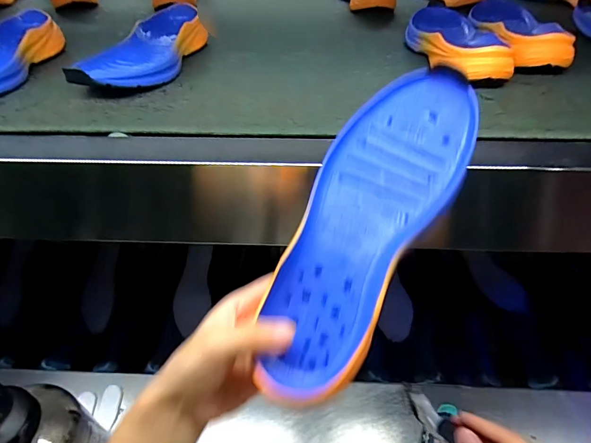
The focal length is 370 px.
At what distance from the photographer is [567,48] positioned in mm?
425

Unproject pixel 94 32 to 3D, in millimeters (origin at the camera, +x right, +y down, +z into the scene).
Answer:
(-348, -327, 638)

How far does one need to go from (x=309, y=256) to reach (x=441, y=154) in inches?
4.67

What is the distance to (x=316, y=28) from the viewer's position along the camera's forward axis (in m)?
0.617

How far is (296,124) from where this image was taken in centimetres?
35.8

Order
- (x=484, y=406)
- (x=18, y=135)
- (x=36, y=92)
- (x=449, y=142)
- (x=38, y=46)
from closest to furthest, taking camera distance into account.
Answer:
1. (x=449, y=142)
2. (x=18, y=135)
3. (x=36, y=92)
4. (x=38, y=46)
5. (x=484, y=406)

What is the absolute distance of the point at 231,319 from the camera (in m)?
0.263

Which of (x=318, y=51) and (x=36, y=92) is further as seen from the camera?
(x=318, y=51)

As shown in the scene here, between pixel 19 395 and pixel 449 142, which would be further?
pixel 19 395

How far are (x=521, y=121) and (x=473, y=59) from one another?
0.091m

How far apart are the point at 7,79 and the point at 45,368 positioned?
484 mm

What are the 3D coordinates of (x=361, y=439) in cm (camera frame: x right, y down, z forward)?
(11.7, 38.7, 65.3)

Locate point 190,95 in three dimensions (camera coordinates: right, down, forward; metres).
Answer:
(-0.117, -0.142, 0.413)

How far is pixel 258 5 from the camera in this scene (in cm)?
73.5

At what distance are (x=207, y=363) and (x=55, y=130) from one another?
0.278 m

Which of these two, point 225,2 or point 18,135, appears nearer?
point 18,135

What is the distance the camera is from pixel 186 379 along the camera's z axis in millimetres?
238

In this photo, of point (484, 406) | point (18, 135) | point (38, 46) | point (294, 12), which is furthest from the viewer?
point (294, 12)

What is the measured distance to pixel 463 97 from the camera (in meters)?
0.254

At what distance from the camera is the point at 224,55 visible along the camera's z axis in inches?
20.22

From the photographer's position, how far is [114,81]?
0.387 meters

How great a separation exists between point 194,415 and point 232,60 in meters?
0.429

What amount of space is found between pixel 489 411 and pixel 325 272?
0.484m
